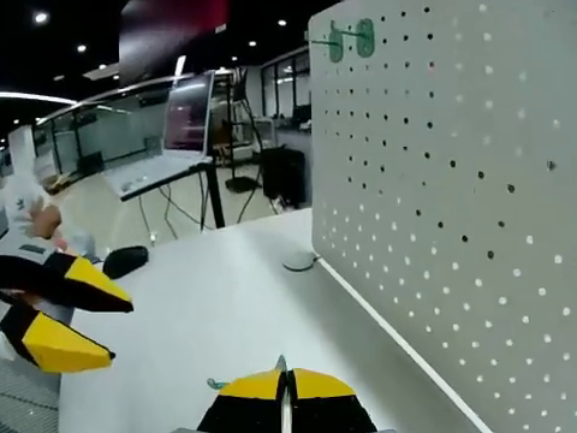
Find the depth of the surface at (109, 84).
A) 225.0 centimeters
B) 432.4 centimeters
B
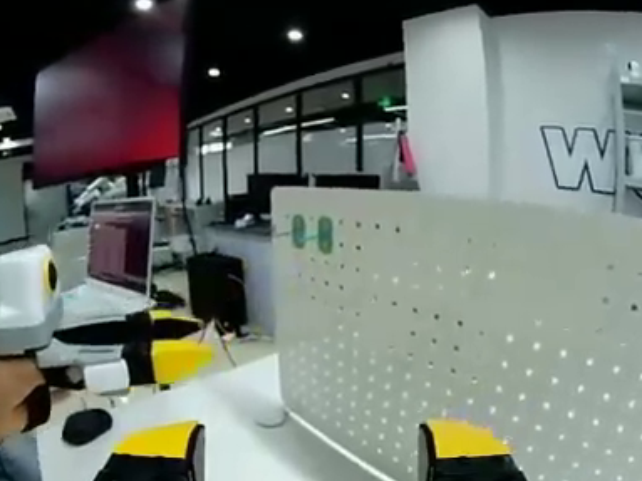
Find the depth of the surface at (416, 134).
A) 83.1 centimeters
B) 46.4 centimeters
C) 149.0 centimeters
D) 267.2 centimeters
D
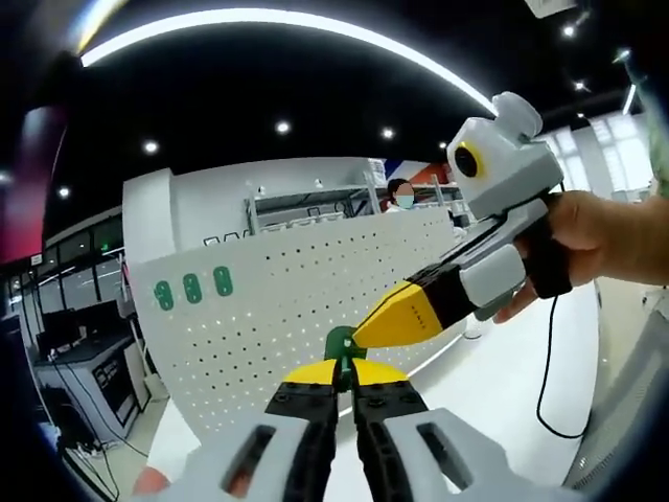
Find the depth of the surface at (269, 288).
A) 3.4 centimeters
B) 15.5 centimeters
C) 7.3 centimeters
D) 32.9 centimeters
D
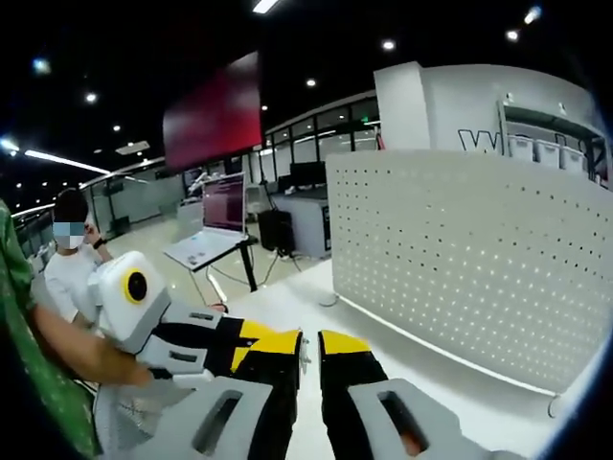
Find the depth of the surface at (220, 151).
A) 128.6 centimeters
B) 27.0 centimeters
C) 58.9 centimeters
C
